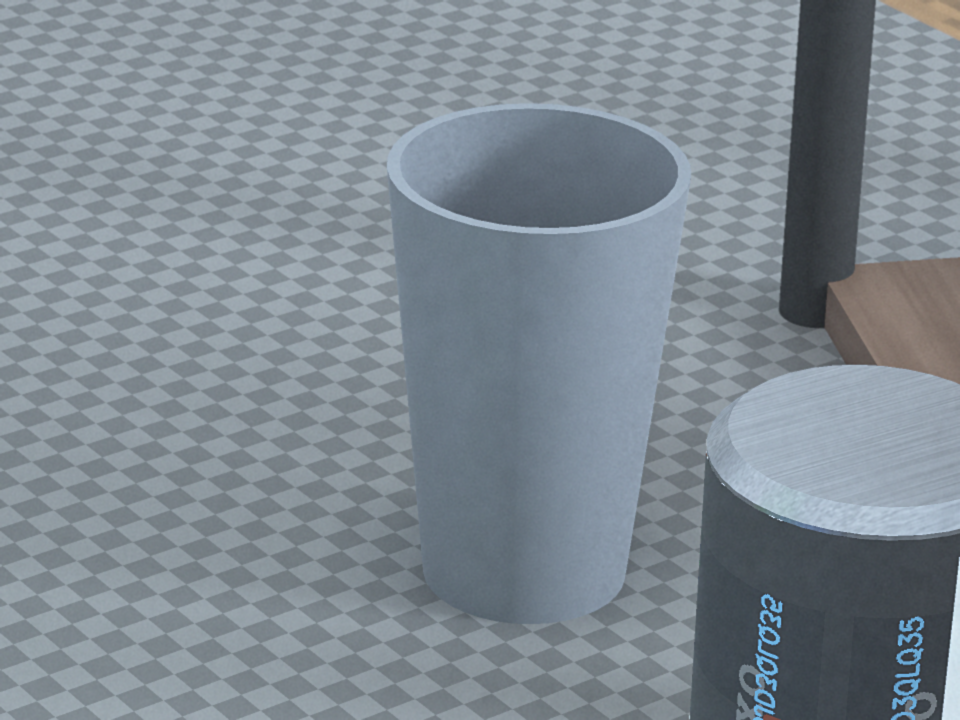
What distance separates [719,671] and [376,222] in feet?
1.216

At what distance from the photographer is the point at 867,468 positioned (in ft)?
2.537

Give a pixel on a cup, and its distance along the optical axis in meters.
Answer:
(532, 345), 0.906 meters

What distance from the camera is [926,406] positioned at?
796 mm

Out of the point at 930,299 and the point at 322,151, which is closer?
the point at 930,299

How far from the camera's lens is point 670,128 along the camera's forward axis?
3.948 feet

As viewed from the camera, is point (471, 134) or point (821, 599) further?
point (471, 134)

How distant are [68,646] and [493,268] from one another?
0.139 metres

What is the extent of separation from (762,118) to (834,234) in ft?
0.463

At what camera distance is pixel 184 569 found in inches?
38.11

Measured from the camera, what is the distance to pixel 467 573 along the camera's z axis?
37.28 inches

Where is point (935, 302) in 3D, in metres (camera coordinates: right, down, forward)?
(0.124, -0.016, 1.075)

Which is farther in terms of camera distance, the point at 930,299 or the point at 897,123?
the point at 897,123

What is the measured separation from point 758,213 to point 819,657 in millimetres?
393

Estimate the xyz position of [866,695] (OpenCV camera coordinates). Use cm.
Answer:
(7.6, 6.6, 77.5)

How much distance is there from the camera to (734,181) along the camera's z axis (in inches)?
46.12

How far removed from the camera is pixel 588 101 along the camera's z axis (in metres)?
1.219

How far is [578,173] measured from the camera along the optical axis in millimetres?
953
